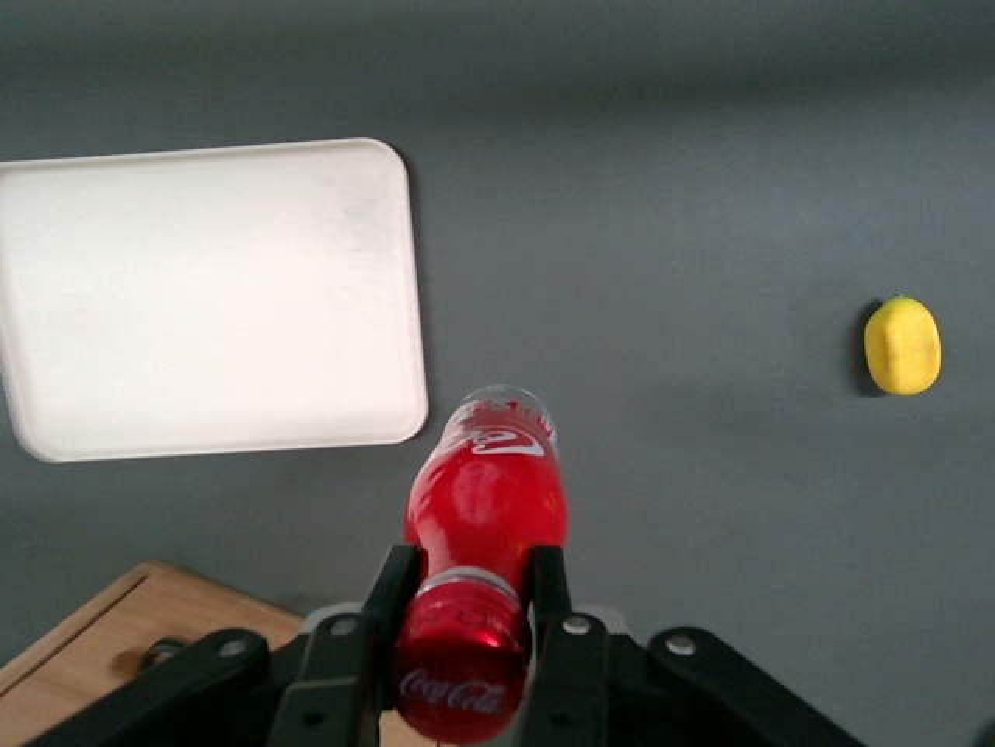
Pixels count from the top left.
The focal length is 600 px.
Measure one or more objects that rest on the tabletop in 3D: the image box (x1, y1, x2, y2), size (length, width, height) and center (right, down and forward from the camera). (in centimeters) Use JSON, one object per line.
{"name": "yellow lemon", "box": [864, 296, 941, 395], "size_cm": [8.4, 5.1, 4.4], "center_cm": [34.6, -2.5, 51.5]}

